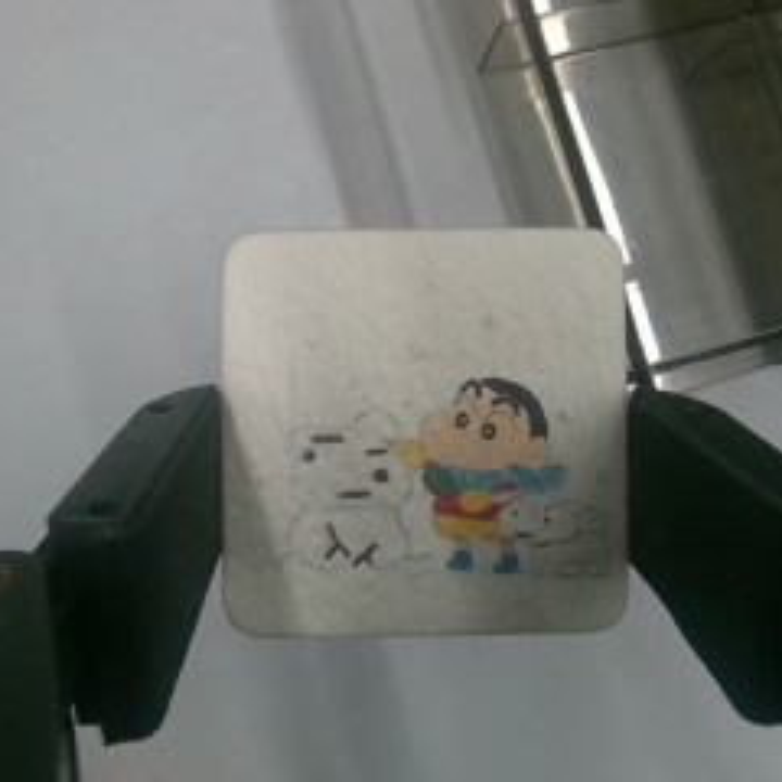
[INFO] estimated width of the small square card: 4.9 centimeters
[INFO] depth reading for the small square card: 8.5 centimeters
